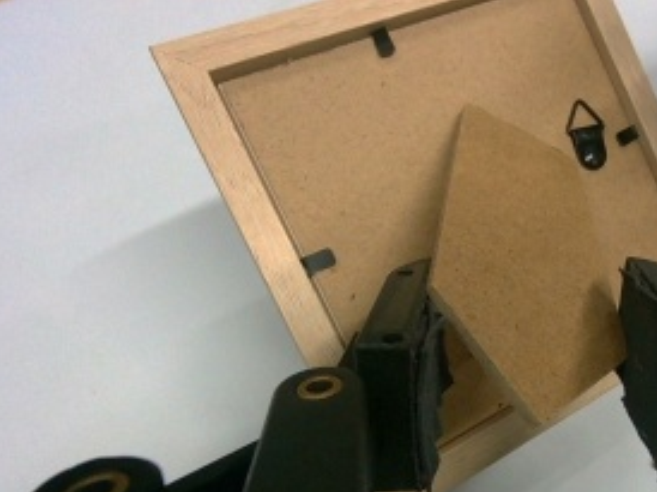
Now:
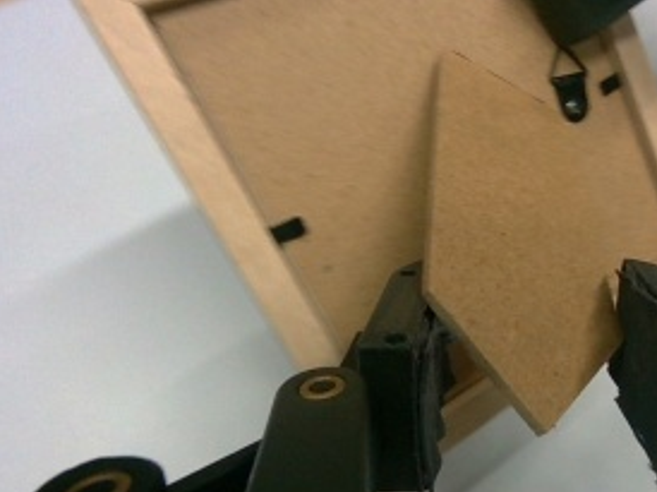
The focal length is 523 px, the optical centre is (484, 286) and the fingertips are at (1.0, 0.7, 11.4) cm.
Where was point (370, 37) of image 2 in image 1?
[401, 95]
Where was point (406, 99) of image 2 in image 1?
[431, 147]
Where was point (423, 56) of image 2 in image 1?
[447, 111]
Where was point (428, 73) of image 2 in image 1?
[451, 124]
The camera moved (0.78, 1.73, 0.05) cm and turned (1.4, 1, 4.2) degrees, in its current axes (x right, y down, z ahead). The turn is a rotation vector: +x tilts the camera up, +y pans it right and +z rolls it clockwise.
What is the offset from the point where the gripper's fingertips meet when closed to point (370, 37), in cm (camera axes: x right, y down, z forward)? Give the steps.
In image 1: (401, 95)
Lens distortion: small
With the camera's turn undone = (401, 95) rotated by (-1.4, -1, -4.2) degrees = (379, 116)
Parallax in y = 116 − 37 = 79 px
Pixels from centre = 116 − 286 = -170 px
Depth = (focal length × move down − pixels from centre × move ahead) ÷ parallax = (523 × 1.73 − (-170) × 0.05) ÷ 79 = (904.79 − (-8.5)) ÷ 79 = 913.29 ÷ 79 = 11.6 cm
Right of the camera = (x − centre x) × depth ÷ focal length = (370 − 484) × 11.6 ÷ 523 = -2.5 cm
Down from the camera = (y − centre y) × depth ÷ focal length = (37 − 286) × 11.6 ÷ 523 = -5.5 cm
Offset = (right, down, depth) − fingertips = (-2.5, -5.5, 11.6) − (1.0, 0.7, 11.4) = (-3.5, -6.2, 0.2) cm
If I closed now, would that point be between the fingertips? no
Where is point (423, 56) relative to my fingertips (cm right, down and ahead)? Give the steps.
In image 1: (447, 111)
Lens distortion: small
With the camera's turn undone = (447, 111) rotated by (-1.4, -1, -4.2) degrees = (426, 128)
Parallax in y = 128 − 56 = 72 px
Pixels from centre = 128 − 286 = -158 px
Depth = (focal length × move down − pixels from centre × move ahead) ÷ parallax = (523 × 1.73 − (-158) × 0.05) ÷ 72 = (904.79 − (-7.9)) ÷ 72 = 912.69 ÷ 72 = 12.7 cm
Right of the camera = (x − centre x) × depth ÷ focal length = (423 − 484) × 12.7 ÷ 523 = -1.5 cm
Down from the camera = (y − centre y) × depth ÷ focal length = (56 − 286) × 12.7 ÷ 523 = -5.6 cm
Offset = (right, down, depth) − fingertips = (-1.5, -5.6, 12.7) − (1.0, 0.7, 11.4) = (-2.5, -6.3, 1.3) cm
If I closed now, would that point be between the fingertips? no
